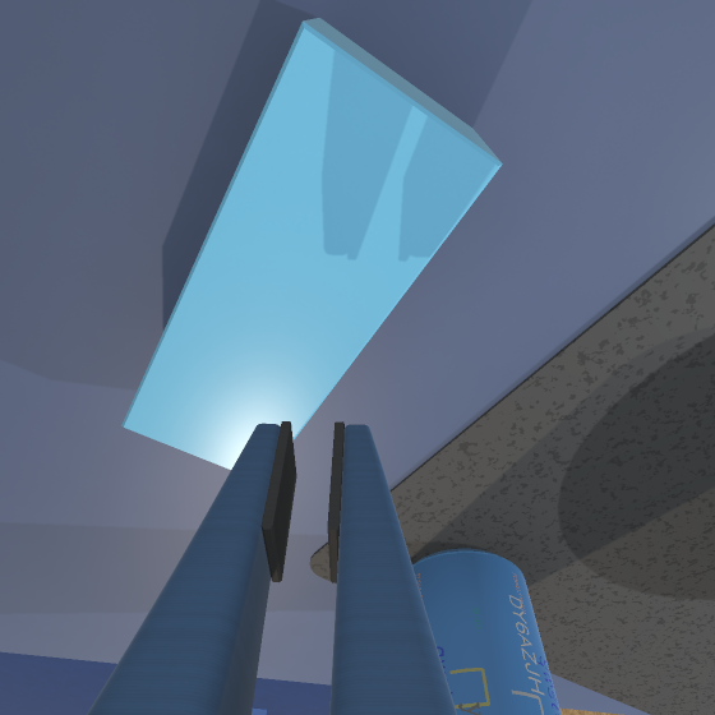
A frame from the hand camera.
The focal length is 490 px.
Can you tell if the point at [204, 492] is more than 100 mm away from the camera?
yes

Which of the block seen at [308, 247] or the point at [610, 444] is the shorter distance from the camera? Reply in plain English.
Going with the block seen at [308, 247].

Checking: how far is the point at [278, 316] from my camera right now, in millimeters? Roughly is fine. Reply in plain English.
The depth is 125 mm.

does the point at [225, 169] sit closer to the lens than the point at [502, 326] does
yes

